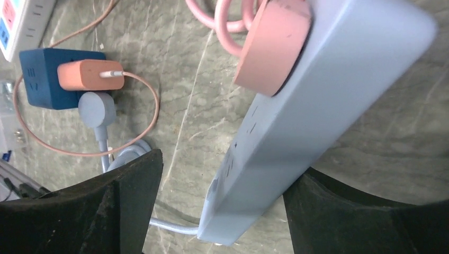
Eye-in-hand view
Q1. Pushed sideways the long way to the frame's border, which border does the plug seen at x=80, y=76 hit, right or left?
A1. right

Q2. Would packing the white power strip seen at x=25, y=13 away shrink the tally of items left of the gripper in the camera's view?
A2. yes

Q3. Should the camera swing left or right to bring the white power strip seen at x=25, y=13 toward the centre of the view?
A3. left

